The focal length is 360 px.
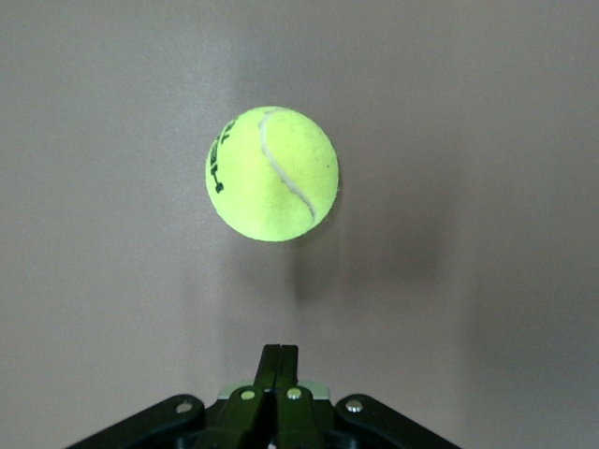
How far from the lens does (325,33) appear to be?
8.04 inches

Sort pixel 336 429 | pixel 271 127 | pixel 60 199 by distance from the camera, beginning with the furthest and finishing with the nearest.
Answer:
1. pixel 60 199
2. pixel 271 127
3. pixel 336 429

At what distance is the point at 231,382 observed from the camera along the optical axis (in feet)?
0.744

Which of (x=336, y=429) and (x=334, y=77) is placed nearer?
(x=336, y=429)

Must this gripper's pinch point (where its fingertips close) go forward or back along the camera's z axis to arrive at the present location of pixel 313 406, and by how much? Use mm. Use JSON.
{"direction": "back", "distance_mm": 52}

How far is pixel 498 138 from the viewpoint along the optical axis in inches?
8.55

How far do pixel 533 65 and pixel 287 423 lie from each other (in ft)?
0.771

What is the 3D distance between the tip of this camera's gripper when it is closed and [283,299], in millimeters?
61

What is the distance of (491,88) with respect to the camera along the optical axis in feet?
0.699

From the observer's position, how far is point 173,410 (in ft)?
0.352

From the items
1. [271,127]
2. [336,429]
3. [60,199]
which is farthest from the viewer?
[60,199]

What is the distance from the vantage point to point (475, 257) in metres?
0.226

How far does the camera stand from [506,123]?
0.216 m

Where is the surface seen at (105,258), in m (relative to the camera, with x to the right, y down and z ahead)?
(-0.116, 0.018, 0.213)

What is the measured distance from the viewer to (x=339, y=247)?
220 mm

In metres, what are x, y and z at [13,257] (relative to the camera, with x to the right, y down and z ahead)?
(-0.168, 0.017, 0.210)

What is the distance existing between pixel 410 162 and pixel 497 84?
0.069 m

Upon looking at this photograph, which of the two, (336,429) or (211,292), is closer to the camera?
(336,429)

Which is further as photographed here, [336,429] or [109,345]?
[109,345]

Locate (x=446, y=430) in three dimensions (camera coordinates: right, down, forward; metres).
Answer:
(0.096, 0.135, 0.239)

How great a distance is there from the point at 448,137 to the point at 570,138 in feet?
0.251

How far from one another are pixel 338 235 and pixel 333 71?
3.74 inches

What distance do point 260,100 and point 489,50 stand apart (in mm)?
137

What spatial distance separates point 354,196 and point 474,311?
0.107 meters

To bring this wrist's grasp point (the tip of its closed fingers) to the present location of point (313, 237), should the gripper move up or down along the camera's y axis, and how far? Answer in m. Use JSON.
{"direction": "up", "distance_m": 0.057}

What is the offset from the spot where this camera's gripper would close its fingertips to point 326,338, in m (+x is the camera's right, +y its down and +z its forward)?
(0.025, 0.006, 0.062)

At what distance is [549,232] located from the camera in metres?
0.226
